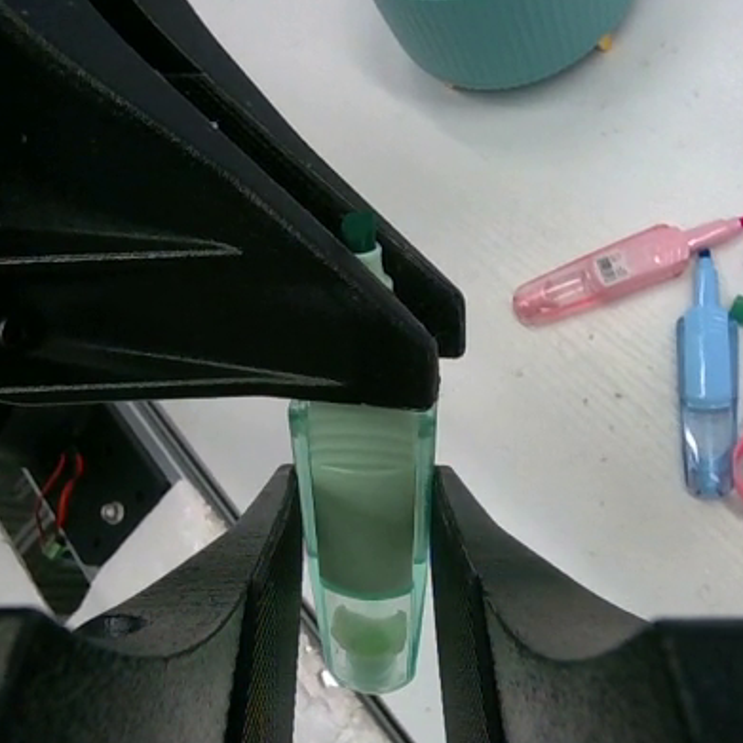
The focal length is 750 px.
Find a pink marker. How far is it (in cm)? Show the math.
Location: (618, 266)
Opposite edges: (622, 240), (641, 289)
Apparent size = √((641 − 622)² + (289 − 240)²) = 53 px
Real size ≈ 2.6 cm
Depth = focal length × real size ÷ apparent size = 750 × 2.6 ÷ 53 = 36.8 cm
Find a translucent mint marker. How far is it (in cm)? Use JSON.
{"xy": [365, 550], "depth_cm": 13.5}
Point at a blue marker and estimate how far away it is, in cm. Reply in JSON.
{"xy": [704, 379], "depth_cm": 33.4}
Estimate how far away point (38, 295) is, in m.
0.12
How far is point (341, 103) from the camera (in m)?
0.47
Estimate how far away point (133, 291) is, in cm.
11.6
